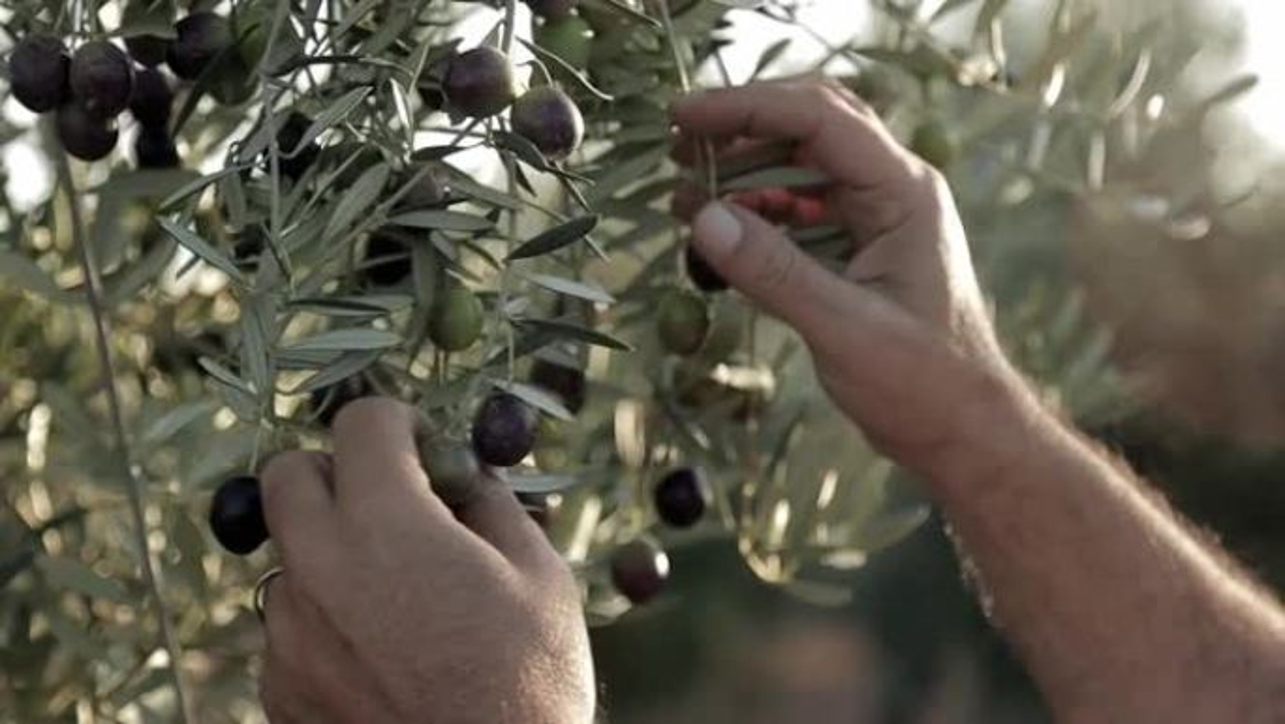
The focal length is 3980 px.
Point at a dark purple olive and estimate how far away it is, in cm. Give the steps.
Pixel: (239, 516)
Opposite edges: (237, 478), (241, 553)
Size in pixels = √((241 - 237)² + (553 - 478)²) = 75 px
True size ≈ 2.3 cm
Distance = focal length · true size / size in pixels = 3980 · 2.3 / 75 = 122.1 cm
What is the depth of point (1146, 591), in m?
1.57
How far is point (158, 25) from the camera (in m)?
1.22
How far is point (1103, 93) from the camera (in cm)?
156.4
